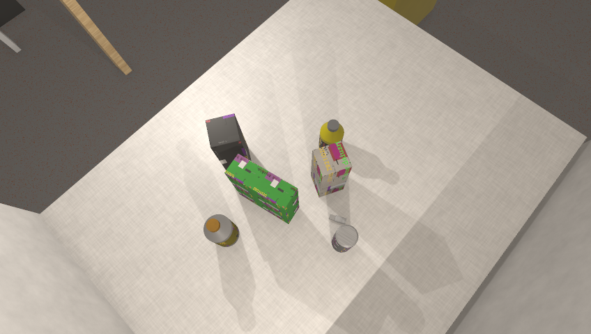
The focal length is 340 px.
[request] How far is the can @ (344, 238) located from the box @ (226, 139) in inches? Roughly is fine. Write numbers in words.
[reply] Fourteen inches.
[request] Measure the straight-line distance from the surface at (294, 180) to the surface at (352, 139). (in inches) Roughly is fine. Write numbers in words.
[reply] Eight inches.
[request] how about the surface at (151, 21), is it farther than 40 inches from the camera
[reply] Yes.
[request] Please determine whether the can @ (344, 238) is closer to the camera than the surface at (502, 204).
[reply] Yes.
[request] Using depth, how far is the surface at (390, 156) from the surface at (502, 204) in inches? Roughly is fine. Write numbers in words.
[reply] Thirteen inches.
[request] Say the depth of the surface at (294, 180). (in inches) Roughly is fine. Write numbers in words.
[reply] Thirty-eight inches.
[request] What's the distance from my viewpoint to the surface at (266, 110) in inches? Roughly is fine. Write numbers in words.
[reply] Forty-one inches.
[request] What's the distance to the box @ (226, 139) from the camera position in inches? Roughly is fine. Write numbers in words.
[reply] Thirty-one inches.
